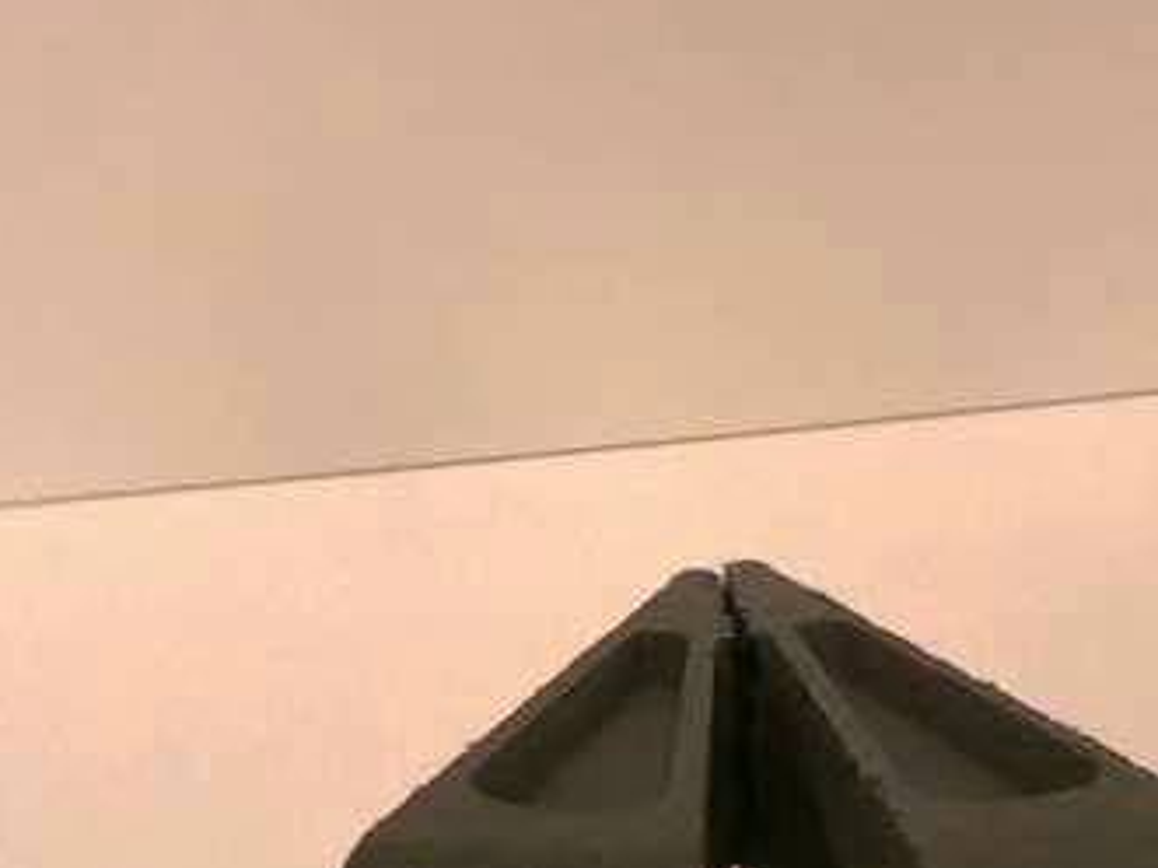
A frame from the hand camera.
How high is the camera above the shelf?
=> It's 47.8 centimeters up.
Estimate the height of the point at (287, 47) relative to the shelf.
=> It's 20.9 centimeters up.
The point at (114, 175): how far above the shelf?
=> It's 16.1 centimeters up.
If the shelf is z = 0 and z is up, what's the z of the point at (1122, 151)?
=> It's 13.7 centimeters up.
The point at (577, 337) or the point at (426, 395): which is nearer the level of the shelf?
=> It's the point at (426, 395).
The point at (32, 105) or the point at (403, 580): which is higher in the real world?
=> It's the point at (32, 105).
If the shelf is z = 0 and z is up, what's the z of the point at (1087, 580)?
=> It's 0.0 centimeters up.
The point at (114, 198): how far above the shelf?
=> Its height is 15.1 centimeters.
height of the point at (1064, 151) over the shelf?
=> It's 13.9 centimeters up.
